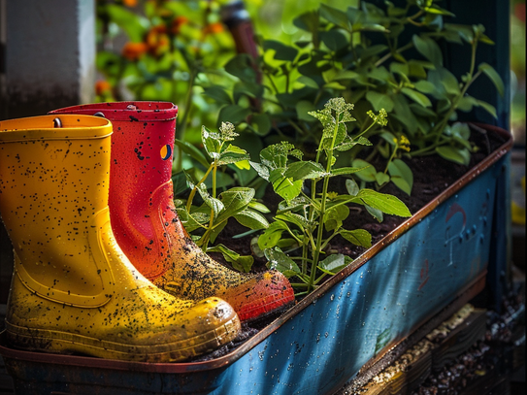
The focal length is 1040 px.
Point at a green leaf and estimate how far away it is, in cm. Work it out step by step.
Location: (382, 202)
Edges: (358, 193), (411, 213)
Apparent size = sqrt((411 - 358)^2 + (213 - 193)^2) = 57 px
Real size: about 5.9 cm
Depth = focal length * real size / apparent size = 1040 * 5.9 / 57 = 107.6 cm
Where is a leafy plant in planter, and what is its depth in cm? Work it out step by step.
Location: (319, 203)
Edges: (300, 294), (341, 98)
Apparent size = sqrt((341 - 300)^2 + (294 - 98)^2) = 200 px
Real size: about 21.2 cm
Depth = focal length * real size / apparent size = 1040 * 21.2 / 200 = 110.2 cm
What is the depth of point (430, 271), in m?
1.295
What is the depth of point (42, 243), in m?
0.952
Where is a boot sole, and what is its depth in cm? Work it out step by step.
Location: (120, 348)
Edges: (8, 341), (231, 341)
Apparent size = 231 - 8 = 223 px
Real size: about 20.2 cm
Depth = focal length * real size / apparent size = 1040 * 20.2 / 223 = 94.2 cm
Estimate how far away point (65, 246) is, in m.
0.952
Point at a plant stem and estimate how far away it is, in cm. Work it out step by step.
Location: (323, 209)
Edges: (310, 290), (337, 114)
Apparent size = sqrt((337 - 310)^2 + (290 - 114)^2) = 178 px
Real size: about 19.0 cm
Depth = focal length * real size / apparent size = 1040 * 19.0 / 178 = 111.0 cm
